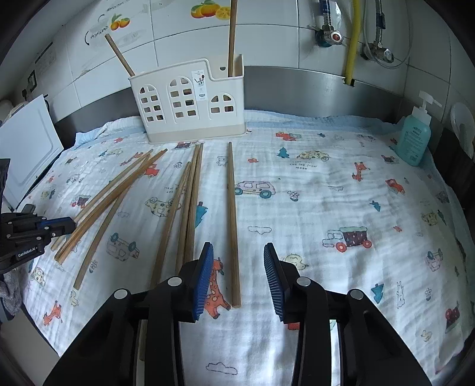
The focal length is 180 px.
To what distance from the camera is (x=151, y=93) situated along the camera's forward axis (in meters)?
0.239

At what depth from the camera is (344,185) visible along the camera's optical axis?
204 millimetres

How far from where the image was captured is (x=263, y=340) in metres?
0.103

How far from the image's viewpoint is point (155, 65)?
320 millimetres

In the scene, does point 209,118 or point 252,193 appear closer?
point 252,193

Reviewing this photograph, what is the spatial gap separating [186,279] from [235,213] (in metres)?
0.115

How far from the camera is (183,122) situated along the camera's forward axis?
0.281 metres

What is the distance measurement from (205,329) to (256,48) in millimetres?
470

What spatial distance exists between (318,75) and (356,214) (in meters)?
0.318

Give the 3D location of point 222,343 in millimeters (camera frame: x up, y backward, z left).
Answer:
(-102, -103, 11)

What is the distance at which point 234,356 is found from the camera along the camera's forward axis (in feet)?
0.312

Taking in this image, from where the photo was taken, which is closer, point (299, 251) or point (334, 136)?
point (299, 251)

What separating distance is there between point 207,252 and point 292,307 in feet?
0.189

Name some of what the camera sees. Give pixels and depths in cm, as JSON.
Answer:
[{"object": "cream plastic windowed utensil caddy", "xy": [190, 101], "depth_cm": 25.3}]

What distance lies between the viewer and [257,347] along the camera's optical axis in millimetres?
99

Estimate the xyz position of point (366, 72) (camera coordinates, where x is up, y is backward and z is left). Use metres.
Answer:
(0.315, -0.273, -0.314)

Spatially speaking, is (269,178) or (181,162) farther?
(181,162)

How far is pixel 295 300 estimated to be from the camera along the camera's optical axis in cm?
6.7
